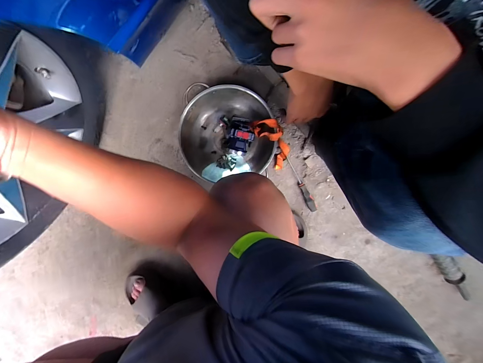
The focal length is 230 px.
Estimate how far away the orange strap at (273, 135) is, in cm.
65.6
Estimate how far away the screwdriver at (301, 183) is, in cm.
70.1
